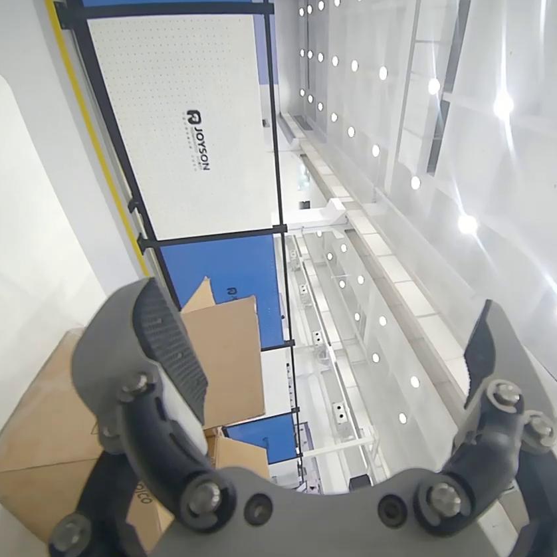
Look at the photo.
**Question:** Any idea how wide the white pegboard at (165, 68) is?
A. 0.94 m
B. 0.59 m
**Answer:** A

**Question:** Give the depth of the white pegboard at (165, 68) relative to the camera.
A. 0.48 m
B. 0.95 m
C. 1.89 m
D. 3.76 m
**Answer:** C

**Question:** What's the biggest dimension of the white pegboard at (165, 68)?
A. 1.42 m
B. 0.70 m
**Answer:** A

